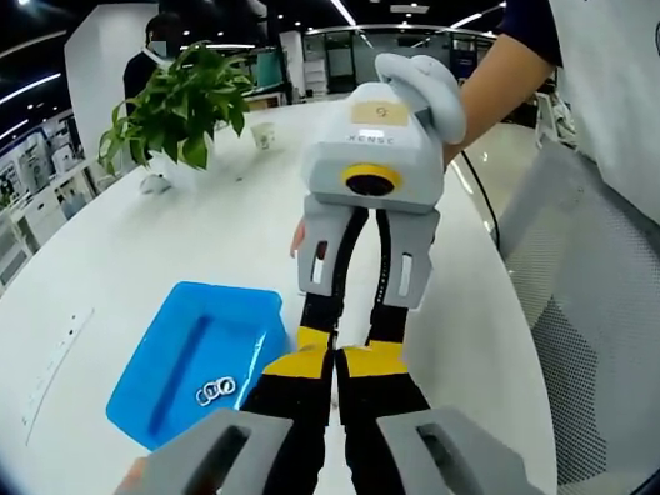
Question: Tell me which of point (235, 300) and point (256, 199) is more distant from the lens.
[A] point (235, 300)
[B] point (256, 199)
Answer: [B]

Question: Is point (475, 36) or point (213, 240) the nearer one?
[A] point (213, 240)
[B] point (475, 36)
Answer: [A]

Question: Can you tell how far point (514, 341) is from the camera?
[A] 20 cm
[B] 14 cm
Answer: [A]

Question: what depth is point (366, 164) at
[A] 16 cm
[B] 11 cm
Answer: [B]

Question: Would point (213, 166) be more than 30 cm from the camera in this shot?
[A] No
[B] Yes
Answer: [B]

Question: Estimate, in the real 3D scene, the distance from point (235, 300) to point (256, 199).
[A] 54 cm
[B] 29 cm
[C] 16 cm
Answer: [B]

